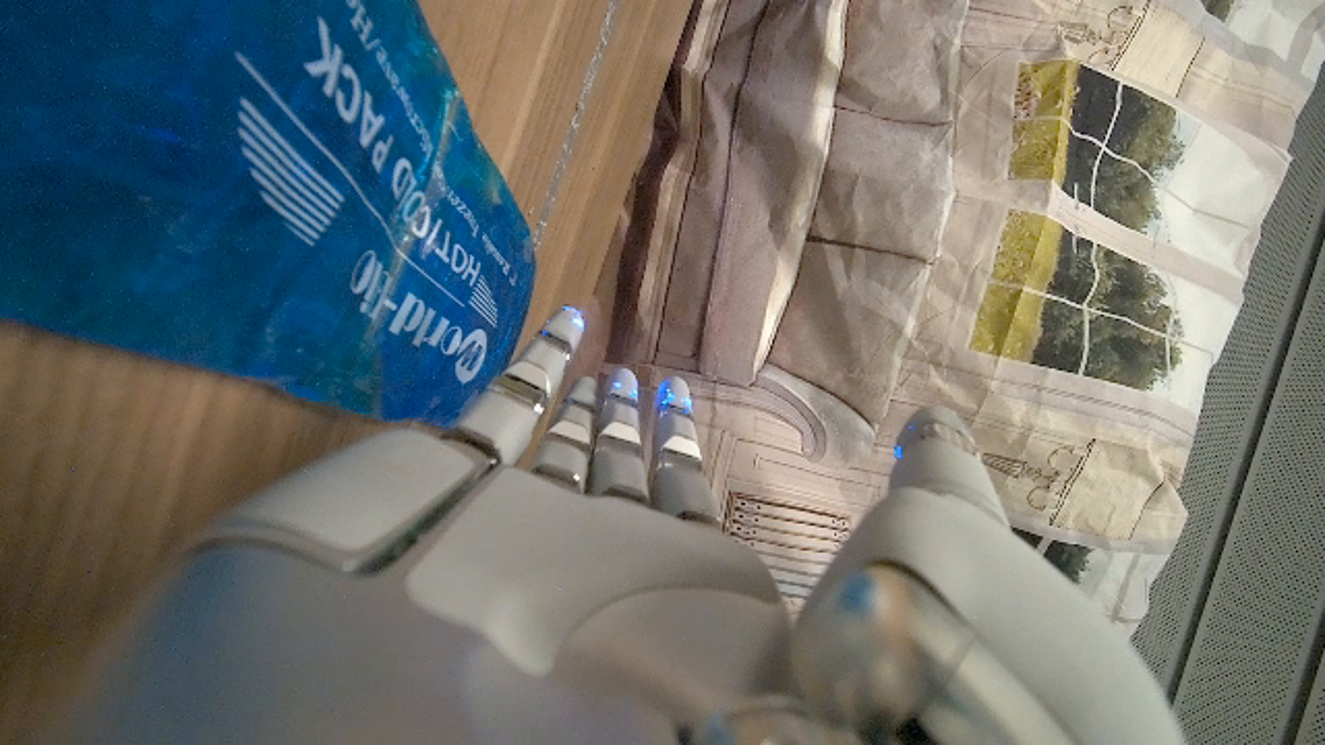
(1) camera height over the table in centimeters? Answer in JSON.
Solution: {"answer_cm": 10.9}
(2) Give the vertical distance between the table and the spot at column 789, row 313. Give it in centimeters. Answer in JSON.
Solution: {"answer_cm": 23.4}
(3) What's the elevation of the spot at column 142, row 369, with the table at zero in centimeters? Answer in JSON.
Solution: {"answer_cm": 0.0}
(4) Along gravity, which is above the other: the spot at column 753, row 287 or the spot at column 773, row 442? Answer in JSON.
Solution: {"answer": "spot at column 773, row 442"}
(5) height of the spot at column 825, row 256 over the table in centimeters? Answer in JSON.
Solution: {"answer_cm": 24.9}
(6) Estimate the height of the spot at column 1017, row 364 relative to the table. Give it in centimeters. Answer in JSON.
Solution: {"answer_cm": 48.9}
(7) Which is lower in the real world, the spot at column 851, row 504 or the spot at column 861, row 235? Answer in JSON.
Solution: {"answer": "spot at column 861, row 235"}
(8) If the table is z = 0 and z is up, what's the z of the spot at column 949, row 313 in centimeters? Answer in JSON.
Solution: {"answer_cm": 40.1}
